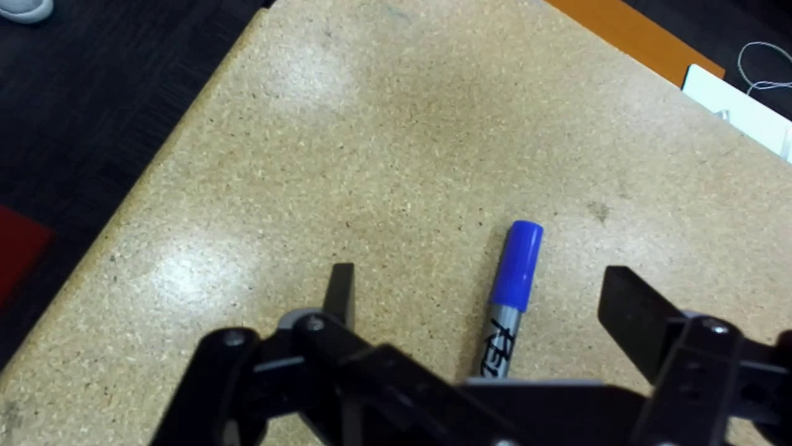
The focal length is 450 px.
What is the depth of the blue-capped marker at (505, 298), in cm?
21.3
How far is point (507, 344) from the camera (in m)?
0.220
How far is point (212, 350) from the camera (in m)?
0.103
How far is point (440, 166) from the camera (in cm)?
24.9
